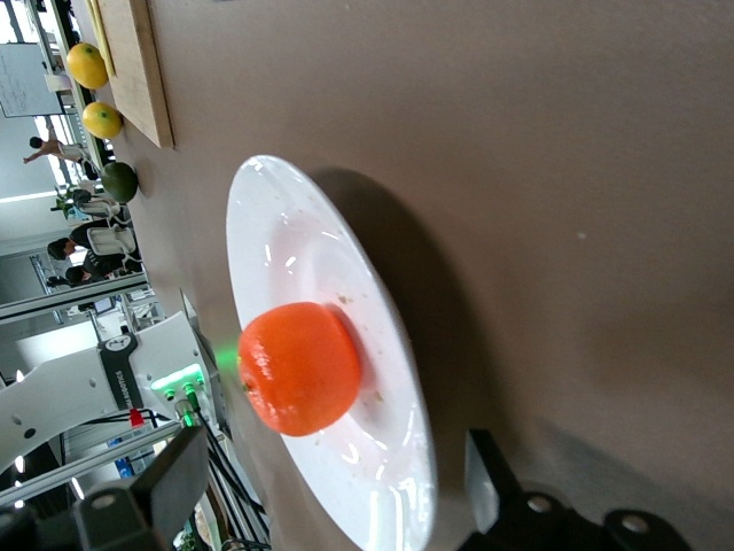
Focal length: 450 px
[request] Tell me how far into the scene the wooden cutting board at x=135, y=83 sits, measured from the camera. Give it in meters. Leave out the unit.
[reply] 0.485
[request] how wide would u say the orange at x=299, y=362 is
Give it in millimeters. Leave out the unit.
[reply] 54
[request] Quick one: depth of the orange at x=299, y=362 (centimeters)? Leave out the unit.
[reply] 19.9
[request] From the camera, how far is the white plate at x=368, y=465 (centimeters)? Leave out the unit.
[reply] 22.8
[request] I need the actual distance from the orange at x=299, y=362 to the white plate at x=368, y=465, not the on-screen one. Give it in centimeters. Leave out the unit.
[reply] 7.2
